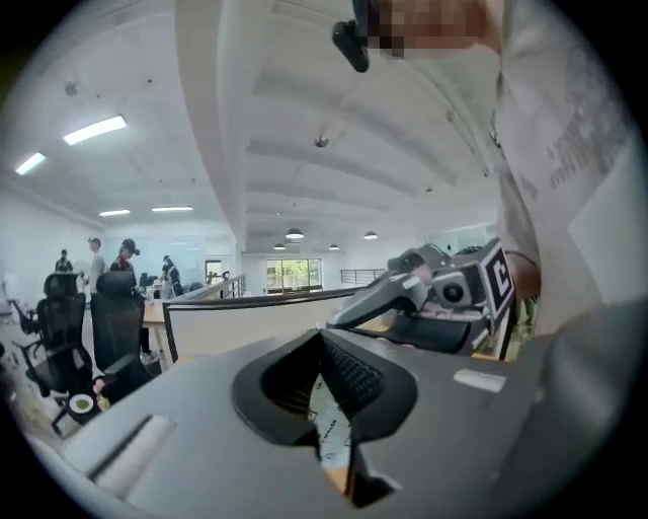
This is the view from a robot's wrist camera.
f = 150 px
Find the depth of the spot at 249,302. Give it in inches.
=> 29.7 inches.
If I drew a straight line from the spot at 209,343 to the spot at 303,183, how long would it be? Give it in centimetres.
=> 484.3 centimetres.
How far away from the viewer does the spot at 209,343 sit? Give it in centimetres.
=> 60.1 centimetres.
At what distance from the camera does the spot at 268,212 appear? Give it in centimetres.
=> 607.1 centimetres.
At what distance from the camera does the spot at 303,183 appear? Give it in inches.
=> 180.1 inches.
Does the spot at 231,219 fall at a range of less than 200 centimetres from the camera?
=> No.
